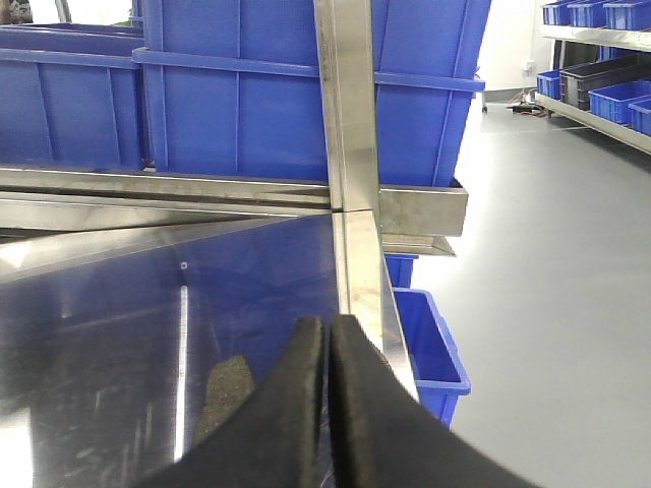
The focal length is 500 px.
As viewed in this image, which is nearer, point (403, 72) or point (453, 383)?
point (403, 72)

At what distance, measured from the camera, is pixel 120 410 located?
13.58 inches

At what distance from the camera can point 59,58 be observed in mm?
680

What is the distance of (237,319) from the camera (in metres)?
0.446

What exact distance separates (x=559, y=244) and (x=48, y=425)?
250.8 centimetres

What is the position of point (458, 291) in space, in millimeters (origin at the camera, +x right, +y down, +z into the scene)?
(569, 263, 2120)

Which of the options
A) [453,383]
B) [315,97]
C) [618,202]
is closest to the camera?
[315,97]

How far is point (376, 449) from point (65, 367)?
0.392 meters

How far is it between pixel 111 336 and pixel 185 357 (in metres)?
0.080

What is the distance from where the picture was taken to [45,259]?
1.935 ft

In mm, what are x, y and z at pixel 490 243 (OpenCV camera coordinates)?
(841, 73, 2525)

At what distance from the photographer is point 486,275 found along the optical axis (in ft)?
7.354

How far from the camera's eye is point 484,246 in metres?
2.497

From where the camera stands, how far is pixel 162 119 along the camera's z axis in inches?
27.71

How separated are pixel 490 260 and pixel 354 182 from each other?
187.3cm

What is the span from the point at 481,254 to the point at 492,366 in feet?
2.708

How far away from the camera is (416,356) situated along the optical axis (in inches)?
53.86

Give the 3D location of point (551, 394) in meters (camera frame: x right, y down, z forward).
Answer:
(0.701, 0.509, 1.552)

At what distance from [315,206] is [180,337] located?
318 mm

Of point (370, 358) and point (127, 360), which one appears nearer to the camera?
point (370, 358)

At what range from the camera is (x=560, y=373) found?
163.9cm

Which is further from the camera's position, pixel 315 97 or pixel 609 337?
pixel 609 337

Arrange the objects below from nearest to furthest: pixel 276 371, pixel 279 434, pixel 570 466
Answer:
1. pixel 279 434
2. pixel 276 371
3. pixel 570 466
